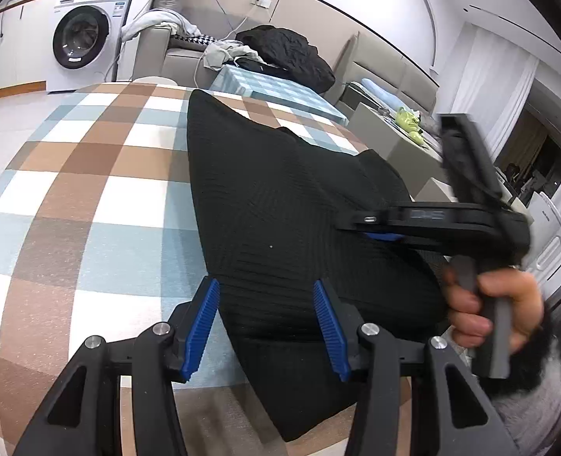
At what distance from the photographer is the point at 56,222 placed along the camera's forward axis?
0.15m

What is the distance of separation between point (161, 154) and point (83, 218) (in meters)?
0.14

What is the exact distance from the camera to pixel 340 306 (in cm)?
9.8

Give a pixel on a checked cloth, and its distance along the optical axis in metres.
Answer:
[77, 209], 0.173 metres

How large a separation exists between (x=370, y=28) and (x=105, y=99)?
353.5cm

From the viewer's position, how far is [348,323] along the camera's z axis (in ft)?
0.29

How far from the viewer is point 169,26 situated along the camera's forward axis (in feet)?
3.58

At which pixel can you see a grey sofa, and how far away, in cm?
(179, 53), 128.8 cm

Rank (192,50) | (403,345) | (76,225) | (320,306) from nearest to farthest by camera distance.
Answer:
(403,345), (320,306), (76,225), (192,50)

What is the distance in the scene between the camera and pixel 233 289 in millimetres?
162

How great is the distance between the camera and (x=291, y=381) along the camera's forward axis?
15.0cm

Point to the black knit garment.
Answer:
[273, 217]

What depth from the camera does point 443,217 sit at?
0.14m

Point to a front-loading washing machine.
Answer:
[84, 37]

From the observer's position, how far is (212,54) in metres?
1.32

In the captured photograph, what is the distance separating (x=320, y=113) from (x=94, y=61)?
1781 millimetres

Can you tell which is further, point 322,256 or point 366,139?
point 366,139

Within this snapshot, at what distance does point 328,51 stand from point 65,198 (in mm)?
3483

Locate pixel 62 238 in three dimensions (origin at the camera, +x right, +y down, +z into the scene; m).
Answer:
(-0.188, 0.011, 0.147)

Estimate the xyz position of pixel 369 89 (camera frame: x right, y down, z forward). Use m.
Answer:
(1.280, -1.913, 2.839)

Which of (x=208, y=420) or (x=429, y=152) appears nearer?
(x=208, y=420)
